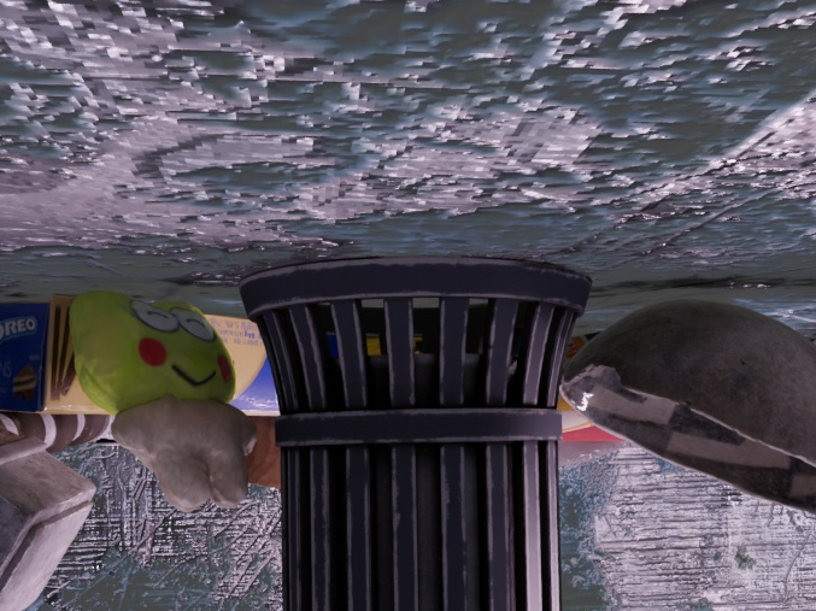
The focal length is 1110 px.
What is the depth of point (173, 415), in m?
0.49
